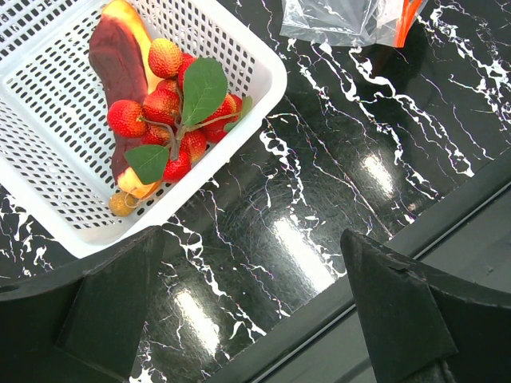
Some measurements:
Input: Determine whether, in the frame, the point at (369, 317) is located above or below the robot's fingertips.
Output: Below
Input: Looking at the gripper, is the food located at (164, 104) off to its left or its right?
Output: Left
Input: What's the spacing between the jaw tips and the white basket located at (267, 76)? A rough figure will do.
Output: 21 centimeters
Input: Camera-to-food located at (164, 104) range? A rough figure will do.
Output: 30 centimeters
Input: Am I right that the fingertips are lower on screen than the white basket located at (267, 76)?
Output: Yes
